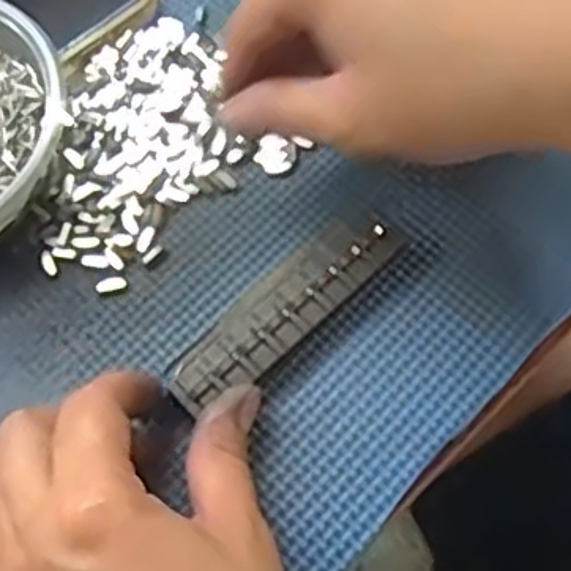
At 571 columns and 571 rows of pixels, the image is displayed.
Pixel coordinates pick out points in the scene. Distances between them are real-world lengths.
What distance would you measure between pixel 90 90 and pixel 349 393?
6.32 inches

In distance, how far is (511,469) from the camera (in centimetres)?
48.4

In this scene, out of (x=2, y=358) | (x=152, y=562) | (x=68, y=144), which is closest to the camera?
(x=152, y=562)

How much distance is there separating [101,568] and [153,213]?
15.2 cm

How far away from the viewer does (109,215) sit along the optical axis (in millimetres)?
357

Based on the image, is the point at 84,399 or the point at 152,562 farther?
the point at 84,399

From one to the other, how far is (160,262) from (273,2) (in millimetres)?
109

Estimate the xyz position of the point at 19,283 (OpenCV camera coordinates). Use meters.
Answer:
(-0.096, -0.001, 0.345)

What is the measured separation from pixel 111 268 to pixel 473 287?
12.9 centimetres

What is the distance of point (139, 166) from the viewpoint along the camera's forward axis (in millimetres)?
367

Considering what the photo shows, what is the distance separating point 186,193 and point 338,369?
0.088 m

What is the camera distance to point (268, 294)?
1.091ft

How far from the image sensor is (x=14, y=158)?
1.110 feet

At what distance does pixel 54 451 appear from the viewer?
10.62 inches

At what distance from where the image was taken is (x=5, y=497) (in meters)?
0.268

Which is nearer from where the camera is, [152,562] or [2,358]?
[152,562]

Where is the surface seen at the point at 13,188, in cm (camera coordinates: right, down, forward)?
(-9.5, -3.4, 33.4)

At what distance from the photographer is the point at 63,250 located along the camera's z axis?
0.349 metres

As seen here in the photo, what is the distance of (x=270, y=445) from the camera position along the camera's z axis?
320 mm

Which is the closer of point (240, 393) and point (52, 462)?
point (52, 462)

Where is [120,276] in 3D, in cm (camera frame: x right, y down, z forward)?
(-5.9, -0.3, 34.6)

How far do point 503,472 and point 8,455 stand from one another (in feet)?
0.926

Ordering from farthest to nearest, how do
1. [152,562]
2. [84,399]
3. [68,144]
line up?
[68,144], [84,399], [152,562]
